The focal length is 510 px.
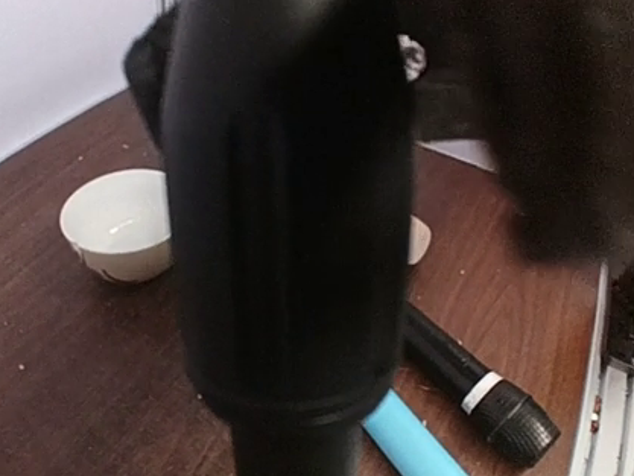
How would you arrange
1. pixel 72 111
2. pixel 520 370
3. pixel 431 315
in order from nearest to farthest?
pixel 520 370
pixel 431 315
pixel 72 111

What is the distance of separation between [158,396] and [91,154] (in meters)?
0.367

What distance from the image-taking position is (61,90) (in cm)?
65.6

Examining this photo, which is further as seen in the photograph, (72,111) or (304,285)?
(72,111)

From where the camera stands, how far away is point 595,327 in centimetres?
44.4

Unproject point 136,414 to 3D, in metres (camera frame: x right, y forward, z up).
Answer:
(-0.130, 0.338, -0.126)

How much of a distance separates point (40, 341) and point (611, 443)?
480 mm

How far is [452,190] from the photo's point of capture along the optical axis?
1.946 ft

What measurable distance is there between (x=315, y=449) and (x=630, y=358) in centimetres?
45.7

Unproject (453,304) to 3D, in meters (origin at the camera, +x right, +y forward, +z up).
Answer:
(0.124, 0.451, -0.059)

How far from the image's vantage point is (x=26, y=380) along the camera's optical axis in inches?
13.58

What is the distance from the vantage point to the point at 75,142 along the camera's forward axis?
0.615 meters

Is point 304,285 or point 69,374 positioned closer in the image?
point 304,285

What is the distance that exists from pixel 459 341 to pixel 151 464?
0.875 ft

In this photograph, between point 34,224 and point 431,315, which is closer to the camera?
point 431,315

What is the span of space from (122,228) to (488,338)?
34.9cm

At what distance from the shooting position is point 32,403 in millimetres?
332

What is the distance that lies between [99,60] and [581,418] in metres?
0.766

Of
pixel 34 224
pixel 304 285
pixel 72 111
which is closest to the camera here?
pixel 304 285

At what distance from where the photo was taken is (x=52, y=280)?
0.429 m

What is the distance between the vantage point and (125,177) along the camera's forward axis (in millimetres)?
454

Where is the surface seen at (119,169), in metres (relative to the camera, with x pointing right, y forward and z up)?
(-0.232, 0.572, 0.083)

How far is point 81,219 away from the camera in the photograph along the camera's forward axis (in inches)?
16.64
